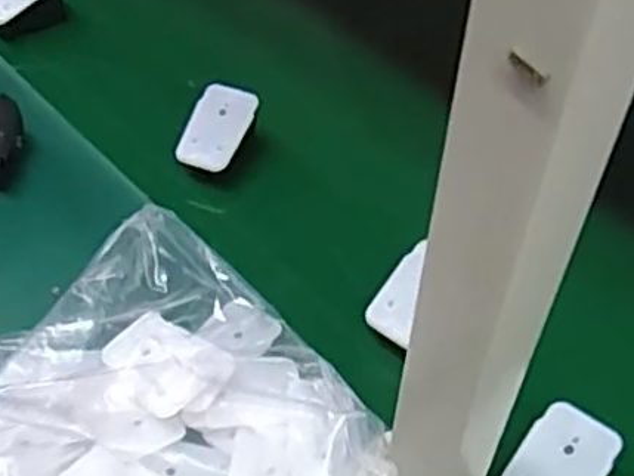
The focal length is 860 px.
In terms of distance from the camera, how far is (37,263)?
2.155ft

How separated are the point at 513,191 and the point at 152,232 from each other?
32.2cm

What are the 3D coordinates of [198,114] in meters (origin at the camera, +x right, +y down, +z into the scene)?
(-0.088, -0.090, 0.652)

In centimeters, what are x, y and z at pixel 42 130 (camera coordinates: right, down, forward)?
(-21.4, -8.2, 67.5)

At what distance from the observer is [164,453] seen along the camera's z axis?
1.545 ft

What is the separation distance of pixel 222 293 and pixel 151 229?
6.0 centimetres

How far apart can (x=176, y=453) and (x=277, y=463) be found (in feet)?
0.188

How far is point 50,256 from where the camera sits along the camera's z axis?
0.657 m

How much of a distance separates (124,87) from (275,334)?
0.371 metres

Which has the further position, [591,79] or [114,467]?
[114,467]

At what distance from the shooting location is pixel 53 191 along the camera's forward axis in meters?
0.655

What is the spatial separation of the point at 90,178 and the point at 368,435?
1.060 ft

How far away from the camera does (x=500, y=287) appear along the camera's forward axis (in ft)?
0.958

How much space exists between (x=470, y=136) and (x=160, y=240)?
0.317m

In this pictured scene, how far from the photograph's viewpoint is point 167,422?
1.564 feet

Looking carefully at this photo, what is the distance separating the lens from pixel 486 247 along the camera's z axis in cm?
28.9

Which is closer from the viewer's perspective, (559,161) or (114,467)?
(559,161)

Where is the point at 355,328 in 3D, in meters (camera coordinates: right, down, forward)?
(0.025, 0.059, 0.554)

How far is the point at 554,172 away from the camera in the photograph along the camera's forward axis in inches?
10.30

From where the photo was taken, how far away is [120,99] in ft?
2.697
